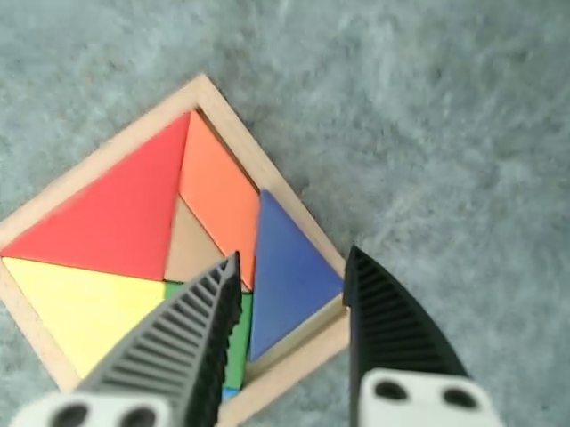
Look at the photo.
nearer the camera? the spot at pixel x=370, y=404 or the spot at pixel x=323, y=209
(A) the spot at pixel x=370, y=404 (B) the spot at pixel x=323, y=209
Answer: (A)
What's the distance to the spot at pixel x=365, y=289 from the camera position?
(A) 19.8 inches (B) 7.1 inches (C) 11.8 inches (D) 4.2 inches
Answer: (D)
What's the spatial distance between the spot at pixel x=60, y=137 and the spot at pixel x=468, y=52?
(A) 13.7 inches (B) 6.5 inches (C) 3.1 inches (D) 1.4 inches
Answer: (B)
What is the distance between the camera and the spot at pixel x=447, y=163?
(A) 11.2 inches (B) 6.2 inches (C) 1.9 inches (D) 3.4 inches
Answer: (B)
